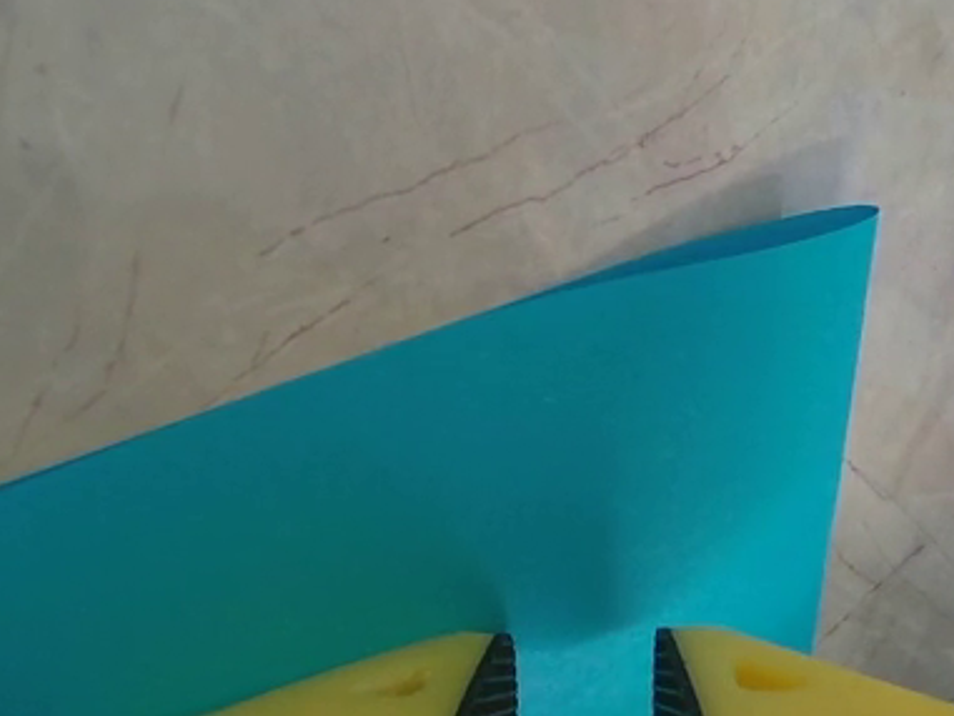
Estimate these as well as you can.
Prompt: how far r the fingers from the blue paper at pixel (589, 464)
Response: about 2.2 centimeters

